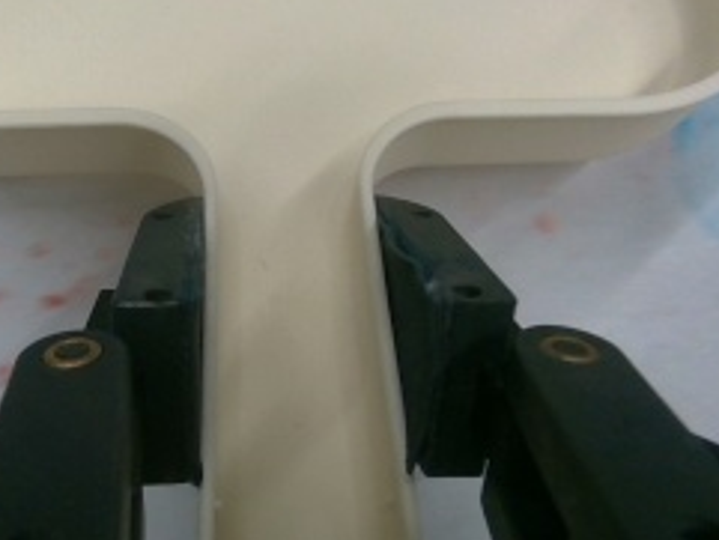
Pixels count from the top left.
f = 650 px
When the spot at (574, 210) and the spot at (559, 502) are compared by distance to the camera, the closer is the spot at (559, 502).
The photo places the spot at (243, 129) at a depth of 11.3 centimetres.
The estimated distance from the spot at (243, 129) to the spot at (186, 228) is 3.0 centimetres.
The distance from the camera to the spot at (404, 258) is 8.7 centimetres.
Relative to the camera, the spot at (186, 228) sits at a depth of 9.1 centimetres.
